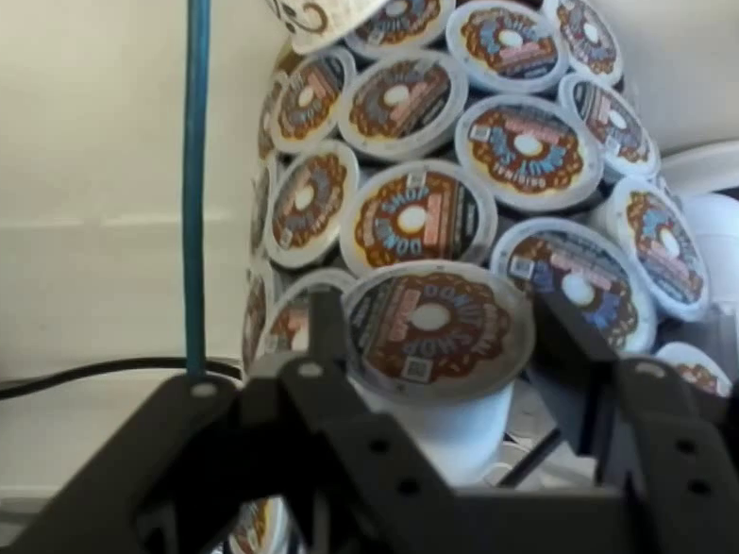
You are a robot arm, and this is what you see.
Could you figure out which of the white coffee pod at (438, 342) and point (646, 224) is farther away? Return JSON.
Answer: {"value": "point (646, 224)"}
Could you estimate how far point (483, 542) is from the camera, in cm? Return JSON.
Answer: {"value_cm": 7.8}
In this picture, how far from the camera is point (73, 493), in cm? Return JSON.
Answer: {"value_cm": 9.1}
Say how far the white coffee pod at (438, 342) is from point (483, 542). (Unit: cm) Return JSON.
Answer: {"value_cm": 10.7}
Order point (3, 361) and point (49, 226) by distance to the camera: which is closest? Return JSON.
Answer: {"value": "point (49, 226)"}
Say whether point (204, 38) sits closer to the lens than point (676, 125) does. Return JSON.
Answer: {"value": true}
